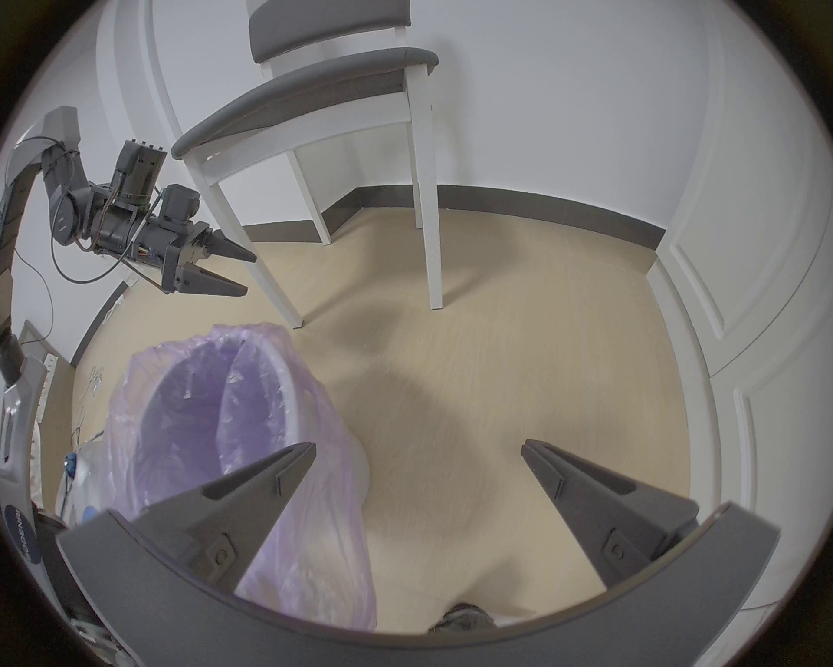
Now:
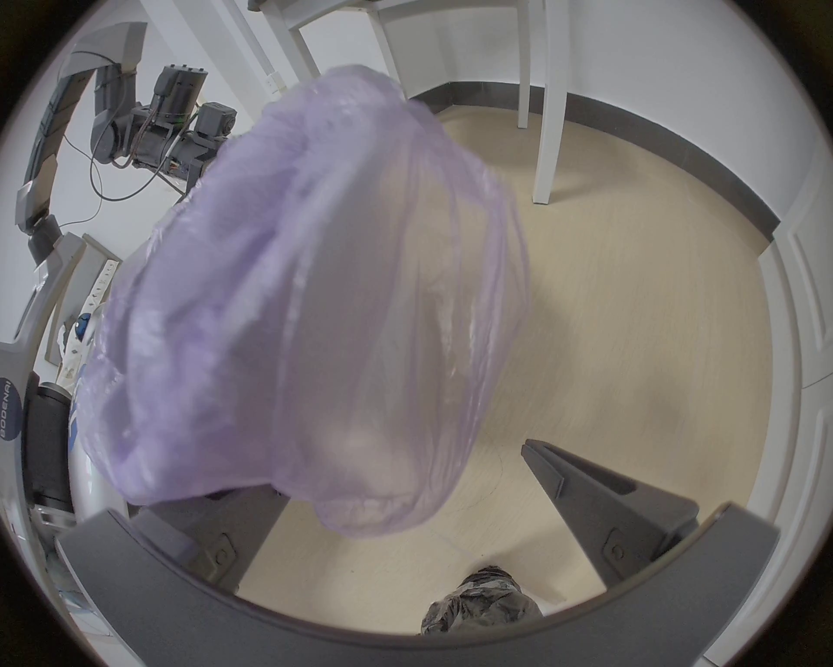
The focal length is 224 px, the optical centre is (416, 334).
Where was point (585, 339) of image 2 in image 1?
[484, 420]
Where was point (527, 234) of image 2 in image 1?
[428, 341]
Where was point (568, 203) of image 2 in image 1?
[459, 301]
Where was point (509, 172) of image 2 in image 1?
[411, 281]
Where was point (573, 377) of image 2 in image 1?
[479, 451]
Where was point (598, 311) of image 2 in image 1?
[491, 393]
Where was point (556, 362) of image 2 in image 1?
[464, 444]
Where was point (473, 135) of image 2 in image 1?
[379, 243]
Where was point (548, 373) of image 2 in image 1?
[459, 454]
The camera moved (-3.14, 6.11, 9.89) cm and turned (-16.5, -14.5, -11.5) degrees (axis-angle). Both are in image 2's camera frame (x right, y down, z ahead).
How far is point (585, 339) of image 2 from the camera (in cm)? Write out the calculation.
In image 1: (484, 420)
Lens distortion: too large to triangulate
Depth ≈ 23.1 cm
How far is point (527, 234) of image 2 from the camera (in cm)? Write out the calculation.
In image 1: (428, 341)
Lens distortion: too large to triangulate
Depth ≈ 30.8 cm
